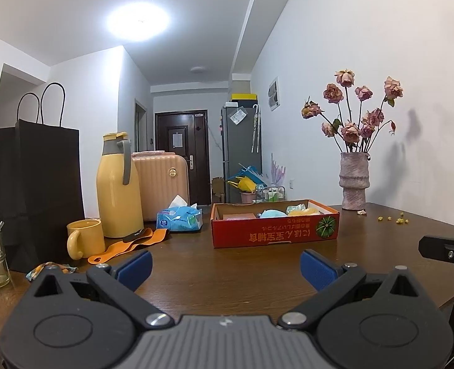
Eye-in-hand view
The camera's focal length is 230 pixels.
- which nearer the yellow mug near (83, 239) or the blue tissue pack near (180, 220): The yellow mug.
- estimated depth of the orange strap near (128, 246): 53 centimetres.
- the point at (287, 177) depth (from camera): 235 centimetres.
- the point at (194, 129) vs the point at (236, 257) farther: The point at (194, 129).
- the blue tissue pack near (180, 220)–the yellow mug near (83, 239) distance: 29 centimetres.
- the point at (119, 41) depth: 252 centimetres.
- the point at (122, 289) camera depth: 7 centimetres.
